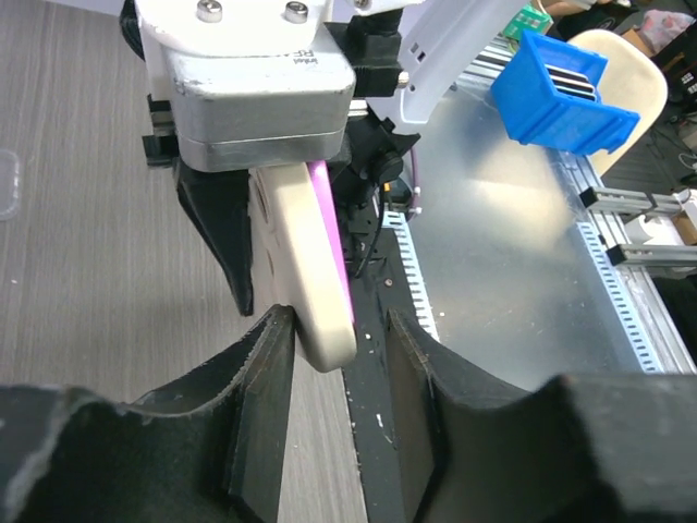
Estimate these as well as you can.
Query: Which one is farther, camera-wise: point x=596, y=220 or point x=527, y=347?
Result: point x=596, y=220
Query: i need the depth for point x=335, y=257
[centimeters] Leave out the unit.
Result: 12.9
Query: How far is it from point x=335, y=257 over to point x=596, y=220, in centimeters? Leave out the unit.
Result: 75.5
Query: How far from the camera would you say point x=390, y=239 is, in centimeters? Leave out the unit.
Result: 54.5
Query: Estimate depth: point x=514, y=313. [centimeters] Leave out the unit.
Result: 56.8
Query: camera distance: point x=246, y=465 less than point x=464, y=282? Return a boolean.
Result: true
Query: From point x=246, y=465, how far is point x=527, y=347, in centimeters? Leave out the unit.
Result: 54.2
